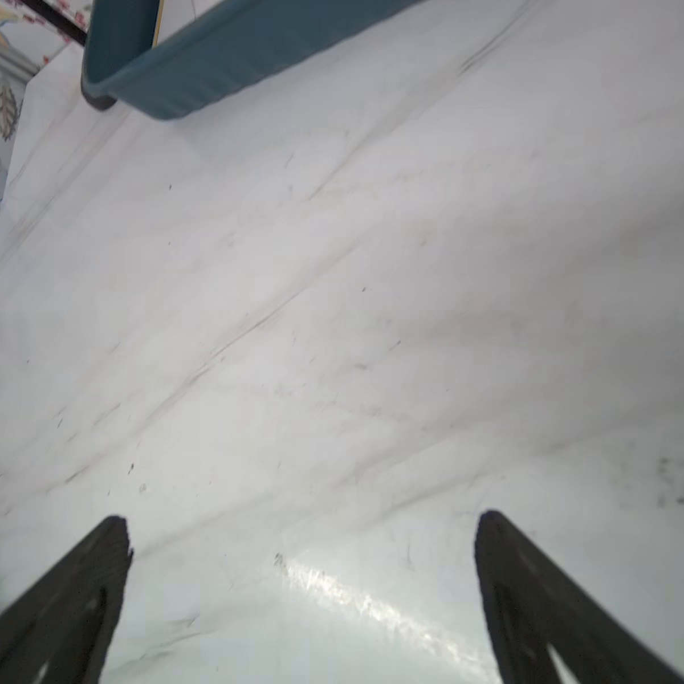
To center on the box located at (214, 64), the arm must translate left.
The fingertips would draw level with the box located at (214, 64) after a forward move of 0.268 metres.
